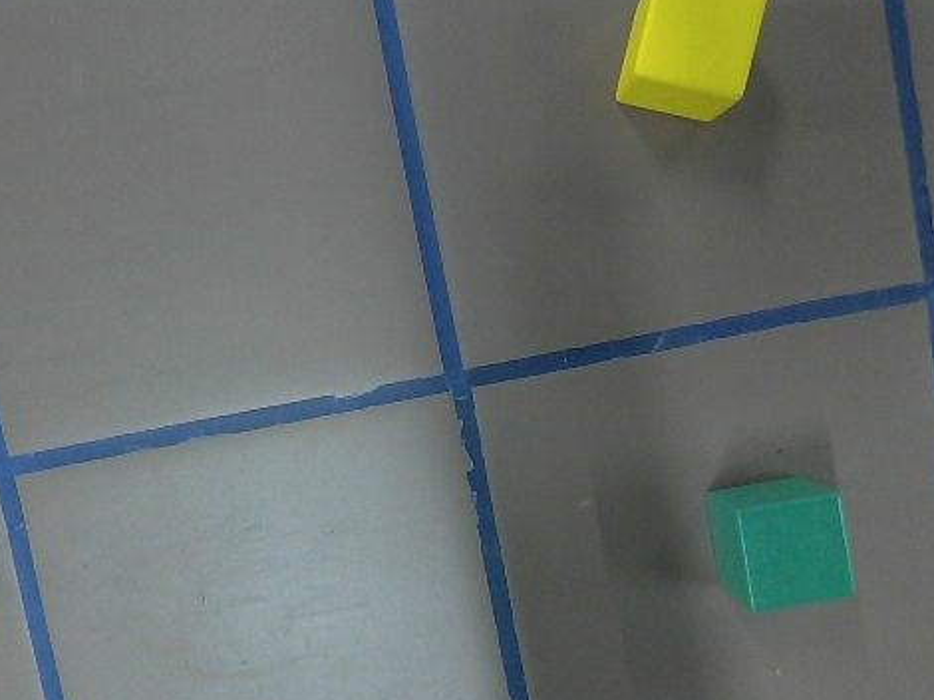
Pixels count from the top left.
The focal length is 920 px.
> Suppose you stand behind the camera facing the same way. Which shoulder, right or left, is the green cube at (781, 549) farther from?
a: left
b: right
a
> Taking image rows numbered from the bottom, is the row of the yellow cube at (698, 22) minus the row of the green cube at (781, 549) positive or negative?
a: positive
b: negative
a
